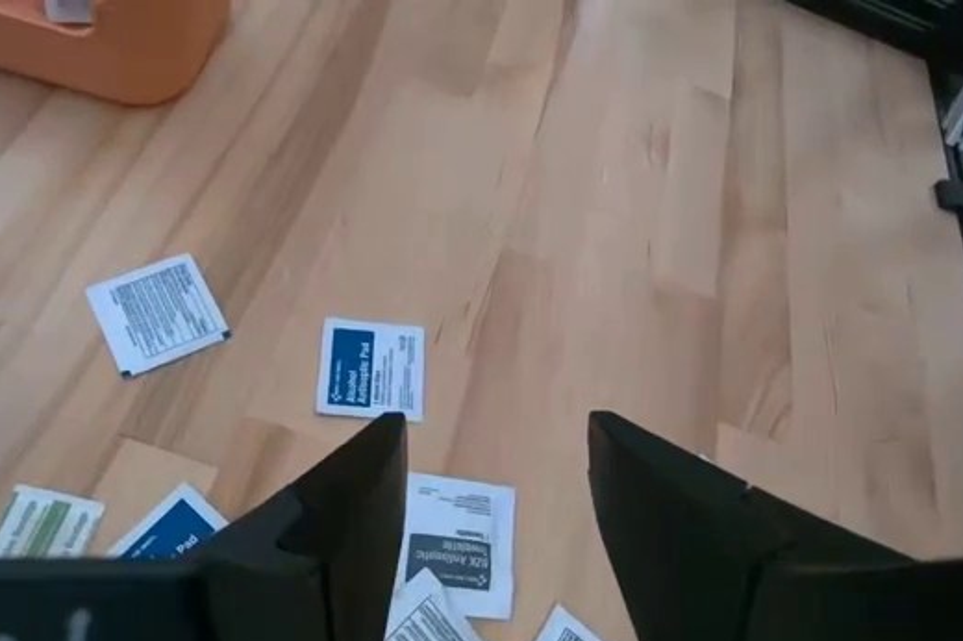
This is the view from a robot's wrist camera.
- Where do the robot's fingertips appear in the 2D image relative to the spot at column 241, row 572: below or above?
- Above.
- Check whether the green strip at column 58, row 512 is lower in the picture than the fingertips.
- Yes.
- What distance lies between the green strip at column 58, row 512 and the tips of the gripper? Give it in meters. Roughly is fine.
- 0.21 meters.
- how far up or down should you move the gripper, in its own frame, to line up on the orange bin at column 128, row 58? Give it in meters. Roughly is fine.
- Up 0.08 meters.
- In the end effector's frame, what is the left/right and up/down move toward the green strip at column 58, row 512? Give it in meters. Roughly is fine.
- Left 0.16 meters, down 0.09 meters.
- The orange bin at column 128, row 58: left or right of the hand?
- Left.
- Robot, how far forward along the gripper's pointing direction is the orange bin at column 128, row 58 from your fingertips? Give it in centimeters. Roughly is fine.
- 22 centimeters.
